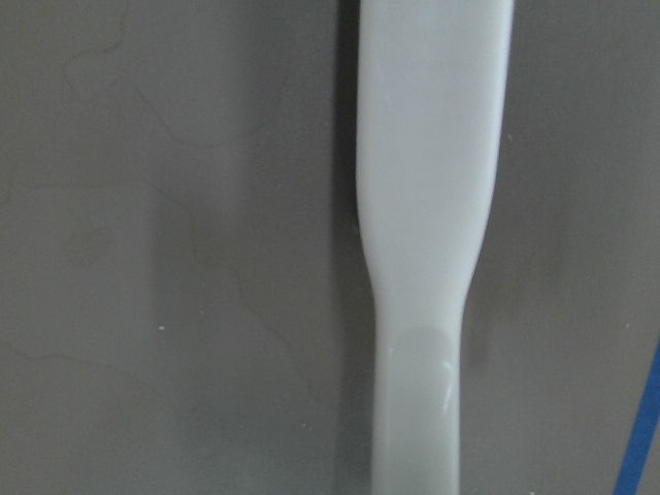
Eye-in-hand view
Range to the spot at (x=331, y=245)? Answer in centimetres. It's about 18.5 centimetres away.
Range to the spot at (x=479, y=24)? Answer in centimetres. It's about 12.4 centimetres away.
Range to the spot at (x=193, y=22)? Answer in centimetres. It's about 16.8 centimetres away.
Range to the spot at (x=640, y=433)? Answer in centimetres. It's about 20.2 centimetres away.
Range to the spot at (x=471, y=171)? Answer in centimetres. It's about 13.1 centimetres away.
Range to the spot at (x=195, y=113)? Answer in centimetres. It's about 17.4 centimetres away.
